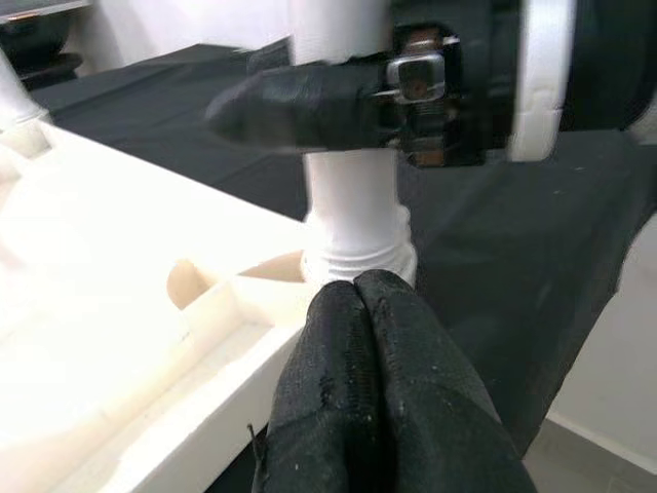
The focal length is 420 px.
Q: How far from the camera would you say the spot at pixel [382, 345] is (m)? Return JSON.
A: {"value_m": 0.068}
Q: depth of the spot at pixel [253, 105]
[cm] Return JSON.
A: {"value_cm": 13.4}
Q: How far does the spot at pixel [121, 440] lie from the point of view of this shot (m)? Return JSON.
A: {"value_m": 0.187}
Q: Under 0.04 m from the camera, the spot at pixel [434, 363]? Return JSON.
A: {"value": false}
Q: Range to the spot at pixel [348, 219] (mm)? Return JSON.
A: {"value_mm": 186}
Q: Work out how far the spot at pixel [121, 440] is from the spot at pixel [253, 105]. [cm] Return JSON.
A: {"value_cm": 15.9}
